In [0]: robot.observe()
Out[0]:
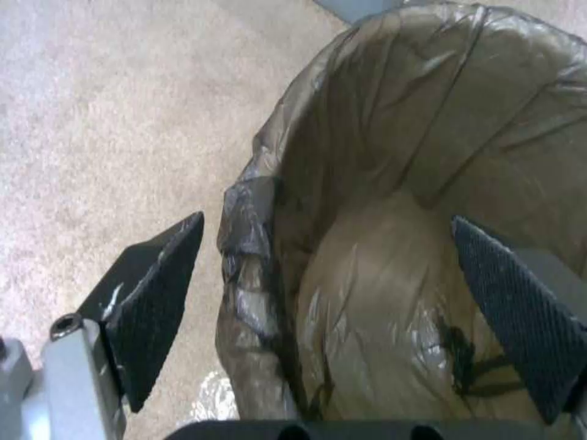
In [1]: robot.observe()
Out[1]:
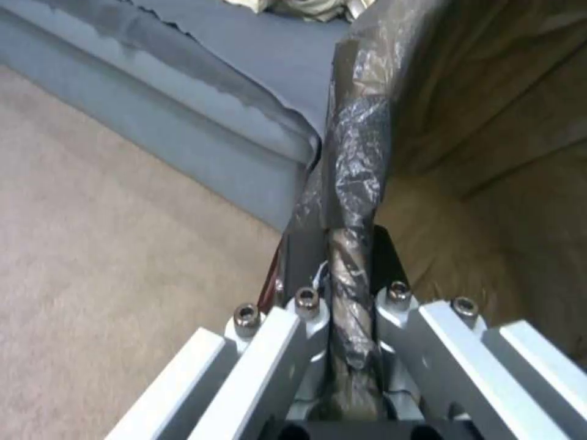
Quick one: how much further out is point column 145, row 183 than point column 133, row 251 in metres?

0.128 m

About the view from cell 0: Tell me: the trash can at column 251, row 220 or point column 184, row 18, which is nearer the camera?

The trash can at column 251, row 220

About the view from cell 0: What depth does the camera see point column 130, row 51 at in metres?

0.474 m

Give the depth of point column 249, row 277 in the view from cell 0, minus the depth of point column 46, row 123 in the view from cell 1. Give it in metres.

-0.731 m

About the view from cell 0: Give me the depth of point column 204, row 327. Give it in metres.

0.338 m

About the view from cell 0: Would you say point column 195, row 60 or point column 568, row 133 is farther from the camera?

Point column 195, row 60

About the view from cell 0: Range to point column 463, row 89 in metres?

0.206 m

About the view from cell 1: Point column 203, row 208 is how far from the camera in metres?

0.743 m

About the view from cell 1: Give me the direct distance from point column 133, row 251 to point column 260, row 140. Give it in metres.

0.323 m

